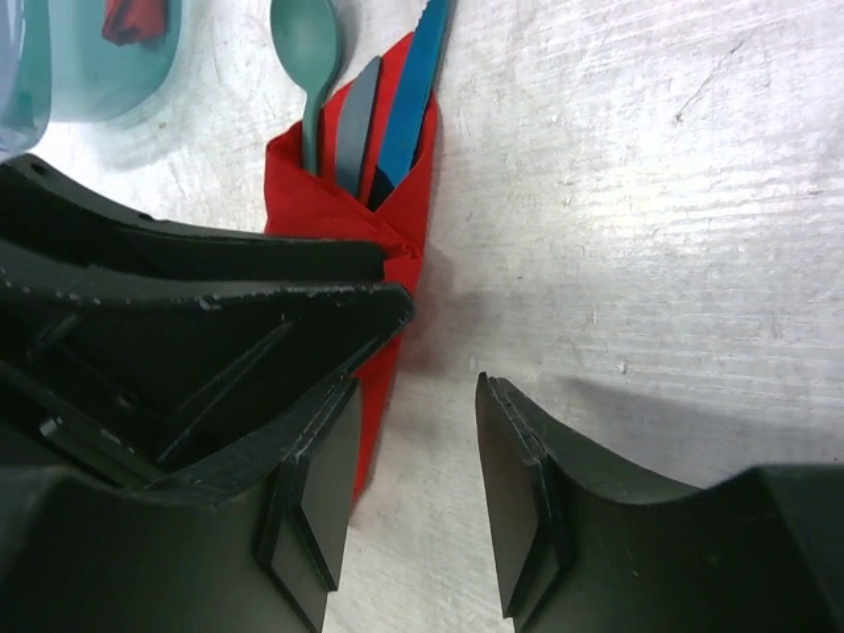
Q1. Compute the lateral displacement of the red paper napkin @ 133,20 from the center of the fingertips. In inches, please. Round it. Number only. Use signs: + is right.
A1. -6

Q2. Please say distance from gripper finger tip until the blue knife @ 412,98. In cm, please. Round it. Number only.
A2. 10

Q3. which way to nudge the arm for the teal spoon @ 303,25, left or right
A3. left

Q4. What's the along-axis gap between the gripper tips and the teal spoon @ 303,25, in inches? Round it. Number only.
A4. 6

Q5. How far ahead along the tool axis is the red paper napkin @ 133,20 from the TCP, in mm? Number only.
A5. 234

